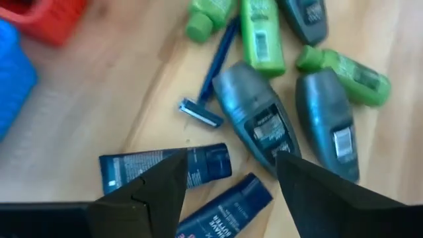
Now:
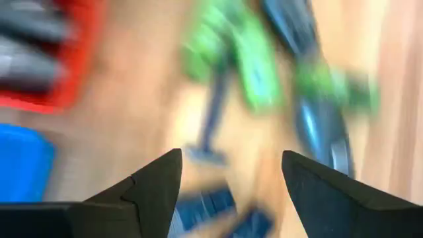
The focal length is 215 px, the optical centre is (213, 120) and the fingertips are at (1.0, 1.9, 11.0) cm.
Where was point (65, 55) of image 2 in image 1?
out of view
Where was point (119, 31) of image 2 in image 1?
out of view
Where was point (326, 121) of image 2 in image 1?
[330, 98]
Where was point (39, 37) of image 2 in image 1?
out of view
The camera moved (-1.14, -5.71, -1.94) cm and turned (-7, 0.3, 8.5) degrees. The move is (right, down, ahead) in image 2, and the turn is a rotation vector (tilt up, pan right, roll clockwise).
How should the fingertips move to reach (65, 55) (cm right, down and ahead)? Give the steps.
Match in image 1: out of view, so can't triangulate
Estimated depth ≈ 18.1 cm
Right of the camera ≈ -12.6 cm
Down from the camera ≈ -5.6 cm
Offset = (right, down, depth) - fingertips = (-12.6, -5.6, 18.1) - (1.0, 1.9, 11.0) = (-13.6, -7.5, 7.1) cm
If I closed now, would that point be between the fingertips? no
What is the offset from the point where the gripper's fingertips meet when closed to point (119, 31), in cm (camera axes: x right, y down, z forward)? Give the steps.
Match in image 1: out of view, so can't triangulate
Estimated depth ≈ 20.2 cm
Right of the camera ≈ -8.9 cm
Down from the camera ≈ -8.5 cm
Offset = (right, down, depth) - fingertips = (-8.9, -8.5, 20.2) - (1.0, 1.9, 11.0) = (-9.9, -10.4, 9.2) cm
If I closed now, would that point be between the fingertips? no
